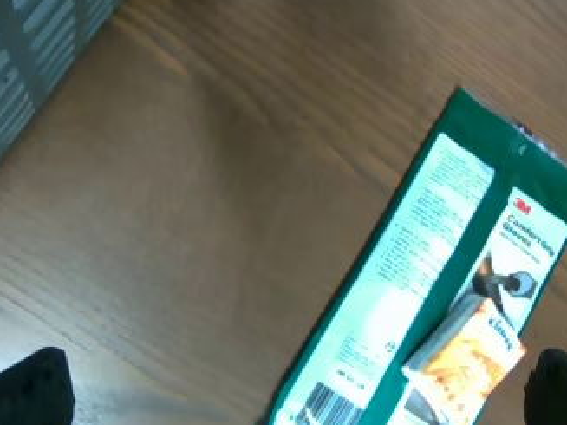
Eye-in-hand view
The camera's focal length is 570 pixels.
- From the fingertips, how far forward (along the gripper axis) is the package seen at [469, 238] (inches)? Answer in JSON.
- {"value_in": 10.8}
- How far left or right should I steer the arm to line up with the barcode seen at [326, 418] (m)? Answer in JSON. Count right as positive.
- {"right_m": 0.016}
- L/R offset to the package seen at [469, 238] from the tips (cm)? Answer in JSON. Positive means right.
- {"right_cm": 11.9}
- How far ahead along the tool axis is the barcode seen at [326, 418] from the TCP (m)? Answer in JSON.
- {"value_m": 0.185}
